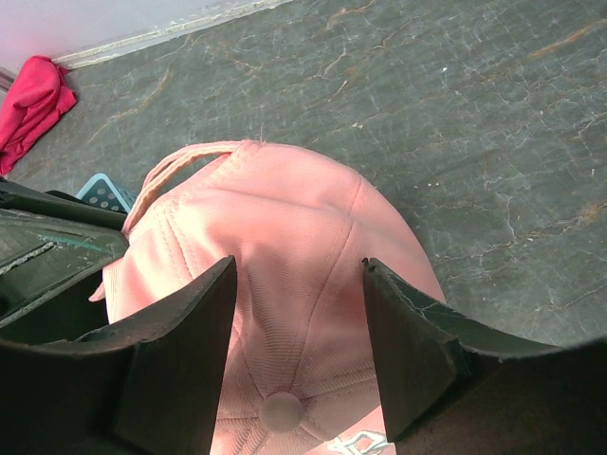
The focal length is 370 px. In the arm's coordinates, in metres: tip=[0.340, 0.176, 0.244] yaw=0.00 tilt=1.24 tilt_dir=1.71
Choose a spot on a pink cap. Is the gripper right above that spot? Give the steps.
Pink cap: at (300, 220)
Going straight down, the gripper lands at: (301, 271)
Gap right in the image ~ 0.000 m
Gap up in the image ~ 0.023 m
Image right, in the arm's axes = (cos(yaw), sin(yaw)) = (cos(0.00), sin(0.00)) = (1.000, 0.000)
Image up, in the arm's axes = (-sin(yaw), cos(yaw)) = (0.000, 1.000)
Move = gap right * image right + gap up * image up = 0.000 * (1.000, 0.000) + 0.023 * (0.000, 1.000) = (0.000, 0.023) m
Target = tip + move = (0.340, 0.176) + (0.000, 0.023) = (0.340, 0.199) m
Distance to move = sqrt(0.000**2 + 0.023**2) = 0.023 m
Lined up (within 0.02 m)? 0.023 >= 0.02, so no
